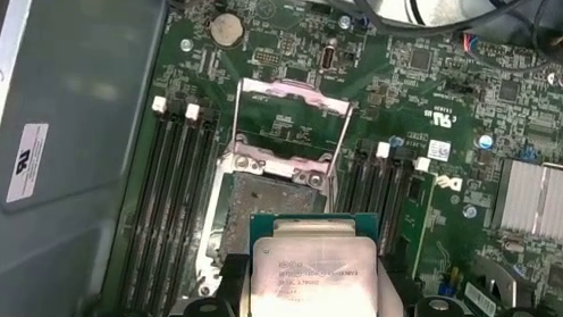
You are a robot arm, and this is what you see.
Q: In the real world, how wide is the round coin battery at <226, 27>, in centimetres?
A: approximately 2.2cm
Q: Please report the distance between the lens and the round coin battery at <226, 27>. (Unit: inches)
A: approximately 11.0in
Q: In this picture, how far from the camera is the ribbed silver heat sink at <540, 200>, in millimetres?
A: approximately 268mm
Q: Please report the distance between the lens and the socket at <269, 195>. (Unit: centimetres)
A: approximately 27.5cm
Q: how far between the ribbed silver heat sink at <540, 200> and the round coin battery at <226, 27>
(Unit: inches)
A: approximately 8.5in
